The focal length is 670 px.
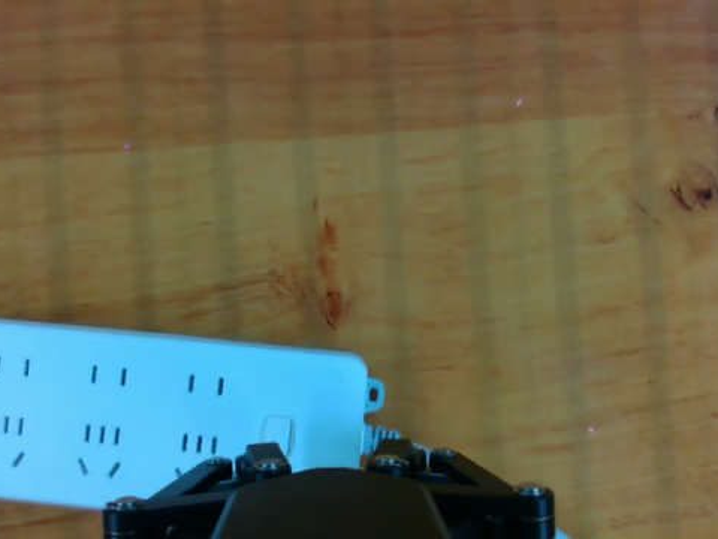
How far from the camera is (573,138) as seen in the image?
32.9 cm

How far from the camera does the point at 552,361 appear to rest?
32.3 cm

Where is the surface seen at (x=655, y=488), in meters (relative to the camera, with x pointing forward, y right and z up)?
(0.321, 0.139, -0.103)

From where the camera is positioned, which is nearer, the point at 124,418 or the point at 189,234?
the point at 124,418

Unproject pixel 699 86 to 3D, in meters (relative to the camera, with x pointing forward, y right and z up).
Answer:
(0.331, 0.162, 0.087)

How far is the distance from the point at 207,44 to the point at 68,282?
5.23 inches

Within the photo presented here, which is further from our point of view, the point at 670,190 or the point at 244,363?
the point at 670,190

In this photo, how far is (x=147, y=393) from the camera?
0.290 m

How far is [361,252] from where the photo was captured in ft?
1.063

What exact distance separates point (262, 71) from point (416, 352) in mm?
154

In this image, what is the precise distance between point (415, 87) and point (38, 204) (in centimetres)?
19.0

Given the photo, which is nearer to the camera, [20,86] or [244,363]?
[244,363]

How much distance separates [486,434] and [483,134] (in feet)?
0.469

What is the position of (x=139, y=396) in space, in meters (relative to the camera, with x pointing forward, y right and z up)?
(0.290, -0.095, -0.055)

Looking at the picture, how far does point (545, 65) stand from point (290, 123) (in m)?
0.125

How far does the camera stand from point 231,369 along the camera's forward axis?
0.292 meters

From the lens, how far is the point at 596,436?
0.322m

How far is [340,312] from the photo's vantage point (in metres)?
0.323

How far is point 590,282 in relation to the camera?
1.068 ft

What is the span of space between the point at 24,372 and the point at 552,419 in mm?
240

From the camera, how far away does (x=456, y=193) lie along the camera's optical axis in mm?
326
